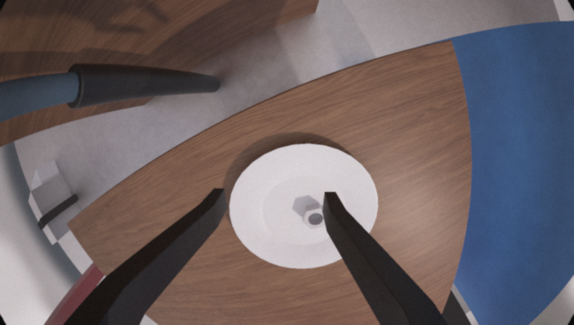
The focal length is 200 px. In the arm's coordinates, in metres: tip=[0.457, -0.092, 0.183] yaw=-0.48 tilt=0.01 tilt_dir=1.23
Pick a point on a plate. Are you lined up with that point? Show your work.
Plate: at (285, 197)
Spot straight below the gripper: (282, 148)
Gap right in the picture ≈ 0.004 m
Gap up in the picture ≈ -0.073 m
Picture right, in the arm's axes = (cos(yaw), sin(yaw)) = (cos(-0.48), sin(-0.48)) = (0.887, -0.462)
Picture up, in the arm's axes = (-sin(yaw), cos(yaw)) = (0.462, 0.887)
Move = gap right * picture right + gap up * picture up = 0.004 * (0.887, -0.462) + (-0.073) * (0.462, 0.887) = (-0.030, -0.067) m
Goal = tip + move = (0.457, -0.092) + (-0.030, -0.067) = (0.427, -0.159) m
Distance to move = sqrt((-0.030)^2 + (-0.067)^2) = 0.073 m
Lined up (within 0.02 m)? 0.073 >= 0.02, so no
